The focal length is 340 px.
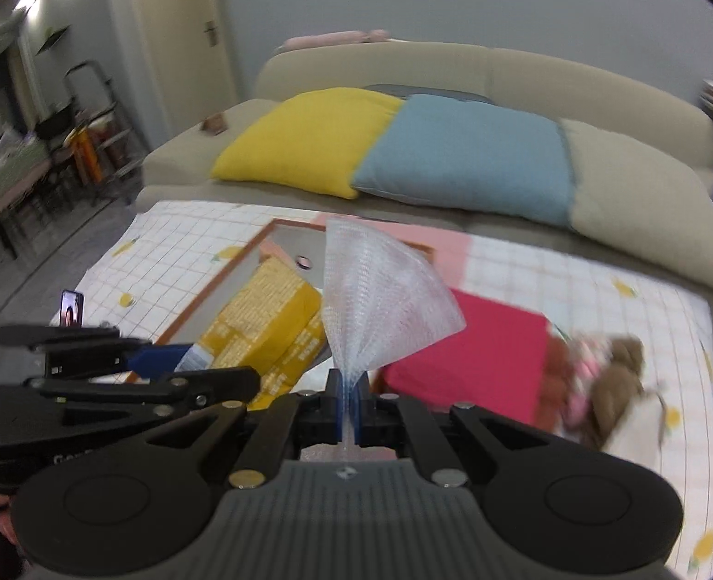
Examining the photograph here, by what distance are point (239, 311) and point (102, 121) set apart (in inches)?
108.70

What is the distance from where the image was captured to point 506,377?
243 mm

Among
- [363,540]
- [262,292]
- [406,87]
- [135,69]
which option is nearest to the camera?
[363,540]

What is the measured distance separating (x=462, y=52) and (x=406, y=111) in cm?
55.2

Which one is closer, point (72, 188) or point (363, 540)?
point (363, 540)

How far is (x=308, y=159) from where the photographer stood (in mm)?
674

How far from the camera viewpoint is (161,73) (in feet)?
6.038

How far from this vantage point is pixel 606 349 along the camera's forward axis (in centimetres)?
28.0

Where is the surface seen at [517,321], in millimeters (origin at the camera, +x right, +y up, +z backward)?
(142, -27, -280)

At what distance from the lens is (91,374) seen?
0.444 ft

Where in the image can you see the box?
(241, 279)

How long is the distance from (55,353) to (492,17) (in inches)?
58.21

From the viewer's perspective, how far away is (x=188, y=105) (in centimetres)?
218.3

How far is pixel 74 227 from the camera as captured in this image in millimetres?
1859

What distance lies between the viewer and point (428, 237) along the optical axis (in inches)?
22.31

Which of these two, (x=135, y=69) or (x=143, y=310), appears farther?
(x=135, y=69)

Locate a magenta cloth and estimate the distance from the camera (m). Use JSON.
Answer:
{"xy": [474, 360], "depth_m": 0.258}

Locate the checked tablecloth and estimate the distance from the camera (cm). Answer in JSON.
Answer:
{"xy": [585, 282], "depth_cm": 45.5}

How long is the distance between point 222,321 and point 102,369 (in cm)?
7.4

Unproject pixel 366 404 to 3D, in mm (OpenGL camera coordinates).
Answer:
(3, -35, -102)

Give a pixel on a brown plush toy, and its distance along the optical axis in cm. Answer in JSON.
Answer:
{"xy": [612, 383], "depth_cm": 25.4}
